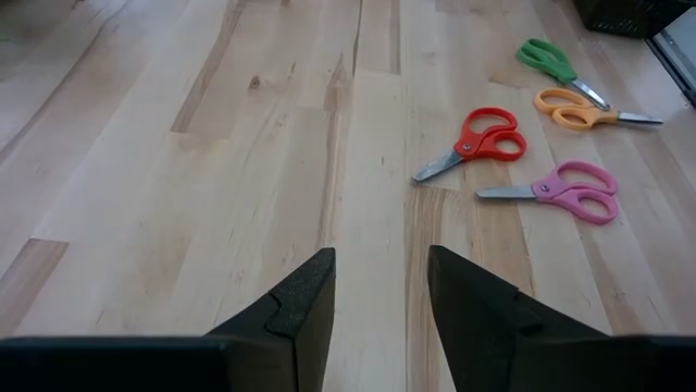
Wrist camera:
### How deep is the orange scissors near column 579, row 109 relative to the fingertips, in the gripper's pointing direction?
23.8 cm

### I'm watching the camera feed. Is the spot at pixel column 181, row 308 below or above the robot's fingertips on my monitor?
below

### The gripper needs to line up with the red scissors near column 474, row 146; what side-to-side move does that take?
8.7 cm right

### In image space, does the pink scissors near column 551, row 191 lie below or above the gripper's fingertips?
above

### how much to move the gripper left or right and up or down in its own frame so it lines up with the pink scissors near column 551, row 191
14.0 cm right / 2.9 cm down

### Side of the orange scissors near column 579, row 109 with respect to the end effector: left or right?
right

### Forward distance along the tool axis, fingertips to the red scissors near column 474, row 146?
17.9 cm

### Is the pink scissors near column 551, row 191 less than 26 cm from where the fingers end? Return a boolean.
true

